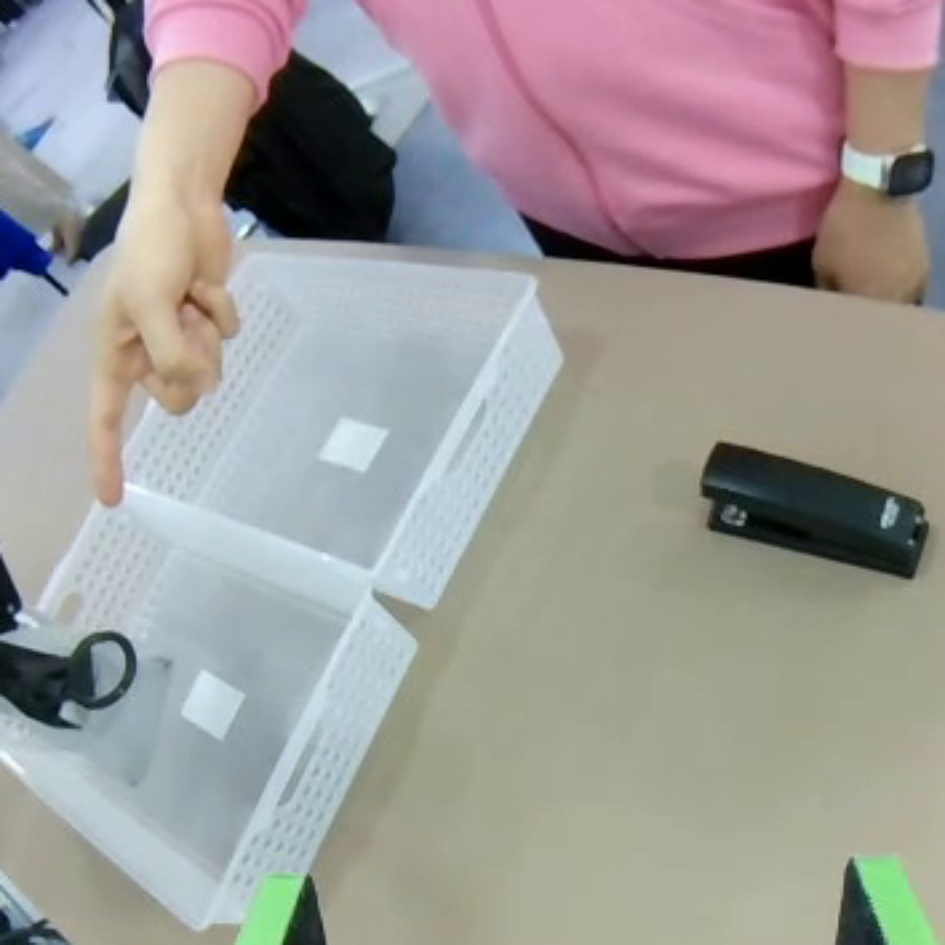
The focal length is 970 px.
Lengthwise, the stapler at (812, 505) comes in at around 5 in.
